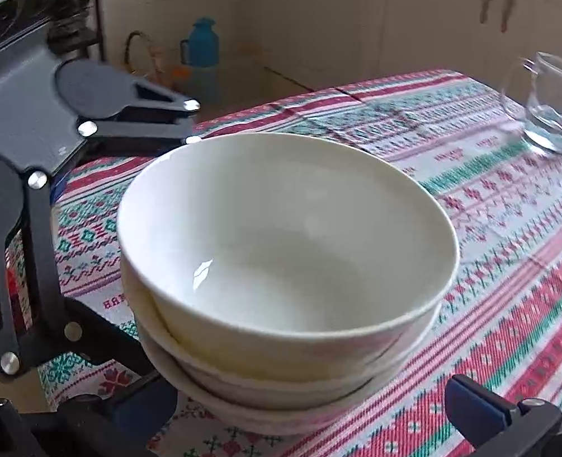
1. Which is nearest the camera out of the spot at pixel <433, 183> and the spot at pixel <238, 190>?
The spot at pixel <238, 190>
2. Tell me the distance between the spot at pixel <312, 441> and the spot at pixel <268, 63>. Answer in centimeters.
Around 175.5 centimeters
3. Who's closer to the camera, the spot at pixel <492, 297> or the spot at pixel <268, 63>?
The spot at pixel <492, 297>
